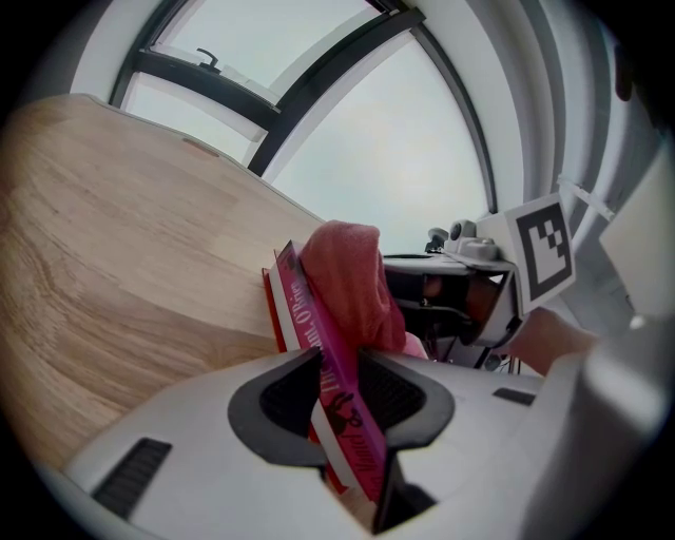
Distance between the point at column 269, row 216 and the point at column 393, row 132 please
a) 83 in
b) 53 in
c) 132 in
d) 33 in
Answer:
d
What depth would a depth sensor at the camera report for the point at column 390, row 192?
a) 35 in
b) 23 in
Answer:
a
From the camera's point of view, which is nearer: the point at column 269, row 216 or the point at column 271, row 343?
a) the point at column 269, row 216
b) the point at column 271, row 343
Answer:
b
Range to the point at column 323, row 330? A rough figure will do.
Answer:
4 in
I'd like the distance from the camera to the point at column 393, row 132.
a) 13 in
b) 26 in
Answer:
b
The point at column 477, row 290 is how far from the point at column 271, row 343?
a) 14 in
b) 2 in
c) 7 in
d) 4 in
Answer:
c
